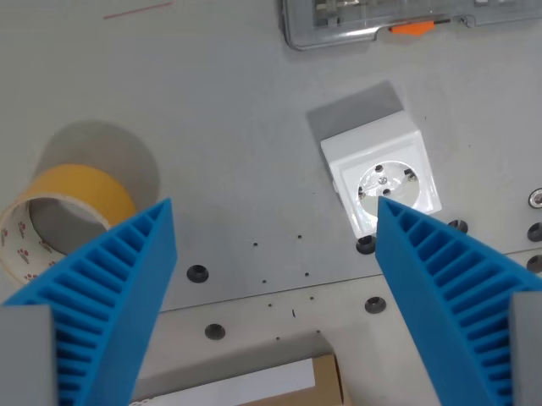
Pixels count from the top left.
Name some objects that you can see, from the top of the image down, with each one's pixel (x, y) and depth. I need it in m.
1. white power socket: [387, 156], 0.327 m
2. yellow tape roll: [24, 255], 0.375 m
3. cardboard box: [317, 381], 0.432 m

